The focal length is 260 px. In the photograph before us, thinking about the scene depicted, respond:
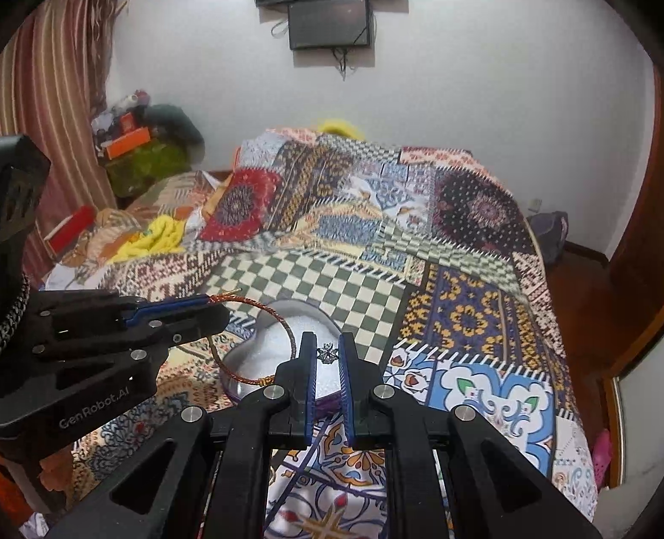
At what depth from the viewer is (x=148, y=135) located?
1.09m

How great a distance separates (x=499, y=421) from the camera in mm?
153

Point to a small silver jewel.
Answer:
(328, 352)

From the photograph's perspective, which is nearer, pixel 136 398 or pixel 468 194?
pixel 136 398

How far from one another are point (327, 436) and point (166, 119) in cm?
173.4

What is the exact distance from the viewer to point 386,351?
0.22 m

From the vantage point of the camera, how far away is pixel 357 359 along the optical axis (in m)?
0.10

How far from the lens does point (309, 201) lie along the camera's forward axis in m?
0.54

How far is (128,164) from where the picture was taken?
1.12 metres

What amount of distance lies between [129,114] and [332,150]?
1288 mm

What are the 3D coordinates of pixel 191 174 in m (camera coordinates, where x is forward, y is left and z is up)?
(0.949, 0.592, 0.407)

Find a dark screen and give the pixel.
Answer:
(328, 23)

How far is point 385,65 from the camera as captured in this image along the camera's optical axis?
0.97m

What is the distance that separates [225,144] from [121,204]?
86.4 centimetres

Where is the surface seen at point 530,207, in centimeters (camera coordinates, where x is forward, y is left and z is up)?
(121.9, -120.0, 38.0)

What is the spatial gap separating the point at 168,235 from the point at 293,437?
650 mm

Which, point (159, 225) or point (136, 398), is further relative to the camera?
point (159, 225)

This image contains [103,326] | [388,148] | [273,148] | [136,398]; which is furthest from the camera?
[388,148]

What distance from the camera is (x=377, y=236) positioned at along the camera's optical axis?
39.7 cm
